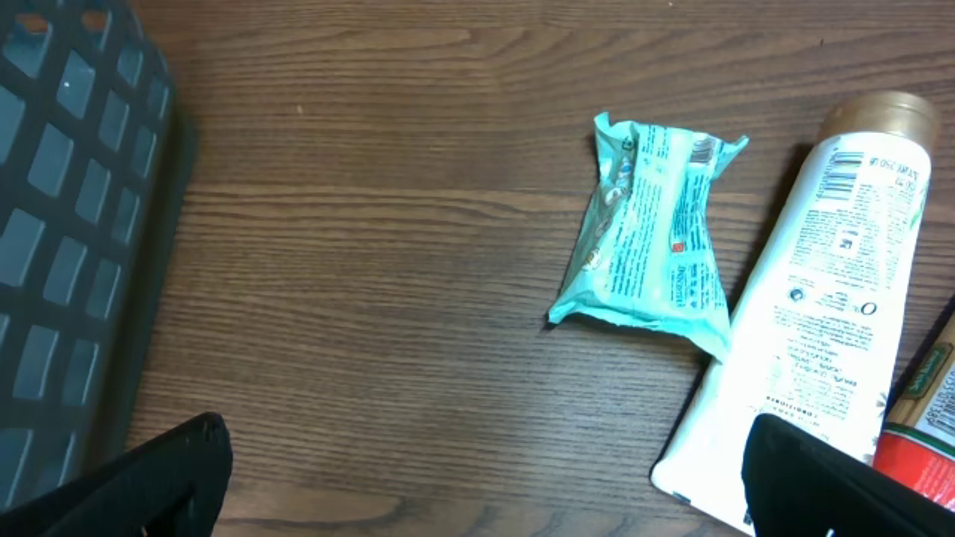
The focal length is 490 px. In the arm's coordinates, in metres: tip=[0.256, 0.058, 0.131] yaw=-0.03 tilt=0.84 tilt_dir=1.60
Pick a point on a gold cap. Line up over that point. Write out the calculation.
Gold cap: at (884, 117)
Spot straight below the gripper: (496, 455)
Gap right in the picture ≈ 0.183 m
Gap up in the picture ≈ 0.147 m
Picture right, in the arm's axes = (cos(yaw), sin(yaw)) = (cos(-0.03), sin(-0.03)) = (1.000, -0.030)
Picture up, in the arm's axes = (-sin(yaw), cos(yaw)) = (0.030, 1.000)
Move = gap right · picture right + gap up · picture up = 0.183 · (1.000, -0.030) + 0.147 · (0.030, 1.000) = (0.187, 0.142) m
New position = tip + move = (0.256, 0.058) + (0.187, 0.142) = (0.443, 0.200) m
Distance to move = √(0.187² + 0.142²) = 0.235 m
Already lined up (within 0.02 m)? 0.235 ≥ 0.02, so no
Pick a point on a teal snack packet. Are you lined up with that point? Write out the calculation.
Teal snack packet: at (649, 240)
Spot straight below the gripper: (496, 455)
Gap right in the picture ≈ 0.073 m
Gap up in the picture ≈ 0.094 m
Picture right, in the arm's axes = (cos(yaw), sin(yaw)) = (cos(-0.03), sin(-0.03)) = (1.000, -0.030)
Picture up, in the arm's axes = (-sin(yaw), cos(yaw)) = (0.030, 1.000)
Move = gap right · picture right + gap up · picture up = 0.073 · (1.000, -0.030) + 0.094 · (0.030, 1.000) = (0.076, 0.092) m
New position = tip + move = (0.256, 0.058) + (0.076, 0.092) = (0.332, 0.150) m
Distance to move = √(0.076² + 0.092²) = 0.119 m
Lined up (within 0.02 m)? 0.119 ≥ 0.02, so no
